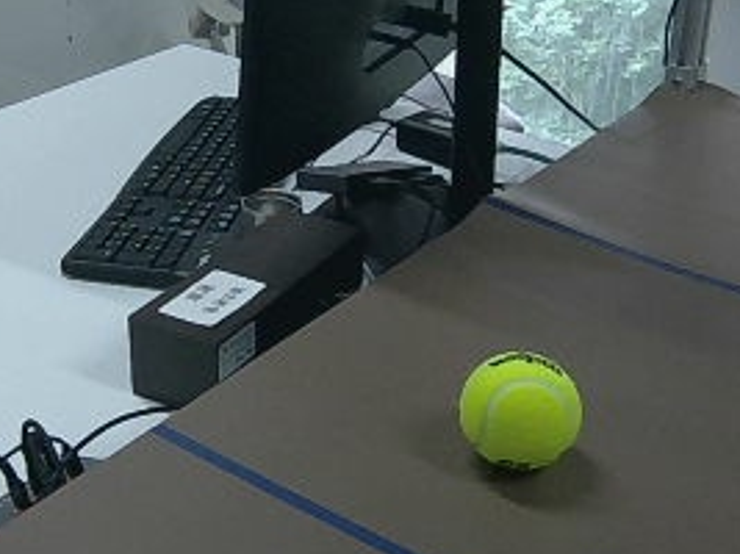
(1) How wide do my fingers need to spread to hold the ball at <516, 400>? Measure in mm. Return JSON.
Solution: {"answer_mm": 67}
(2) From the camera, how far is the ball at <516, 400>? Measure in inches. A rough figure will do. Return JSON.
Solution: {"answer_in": 28}
